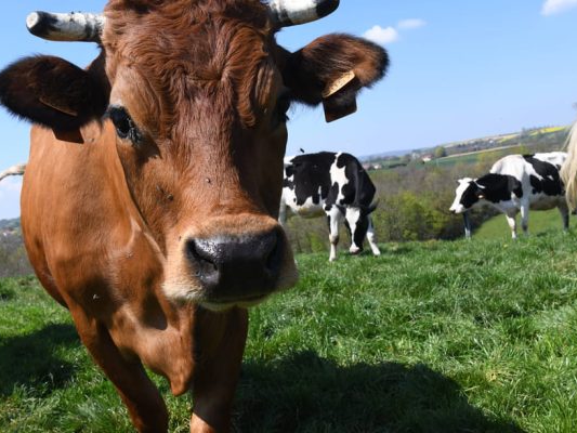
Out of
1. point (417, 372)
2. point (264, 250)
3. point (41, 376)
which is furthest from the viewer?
point (41, 376)

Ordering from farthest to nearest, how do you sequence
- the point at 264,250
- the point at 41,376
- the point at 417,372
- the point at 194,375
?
the point at 41,376 > the point at 417,372 > the point at 194,375 > the point at 264,250

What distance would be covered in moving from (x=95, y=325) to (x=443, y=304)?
3033 millimetres

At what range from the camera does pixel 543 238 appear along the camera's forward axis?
32.0 feet

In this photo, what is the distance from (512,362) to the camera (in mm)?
3951

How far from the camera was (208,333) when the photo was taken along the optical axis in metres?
3.09

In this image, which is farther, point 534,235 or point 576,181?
point 534,235

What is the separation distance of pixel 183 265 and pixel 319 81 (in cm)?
140

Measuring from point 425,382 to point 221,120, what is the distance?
8.07ft

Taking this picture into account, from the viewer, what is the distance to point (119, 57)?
261 cm

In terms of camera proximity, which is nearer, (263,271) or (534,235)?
(263,271)

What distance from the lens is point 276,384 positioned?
430cm

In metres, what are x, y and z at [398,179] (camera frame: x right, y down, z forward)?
(11.63, -3.98, 65.67)

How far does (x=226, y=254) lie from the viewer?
201 centimetres

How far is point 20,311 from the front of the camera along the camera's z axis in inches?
345

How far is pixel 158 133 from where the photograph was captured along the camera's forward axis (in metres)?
2.37

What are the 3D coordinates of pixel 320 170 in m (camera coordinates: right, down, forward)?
(0.75, -1.10, 14.58)

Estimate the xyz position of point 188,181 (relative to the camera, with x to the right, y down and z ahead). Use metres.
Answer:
(-0.37, -0.13, 2.27)

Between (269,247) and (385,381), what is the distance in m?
2.36

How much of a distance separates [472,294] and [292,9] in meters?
3.41

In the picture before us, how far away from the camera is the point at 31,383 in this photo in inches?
203

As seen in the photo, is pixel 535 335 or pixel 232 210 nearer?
pixel 232 210

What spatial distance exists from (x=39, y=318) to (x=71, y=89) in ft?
19.2
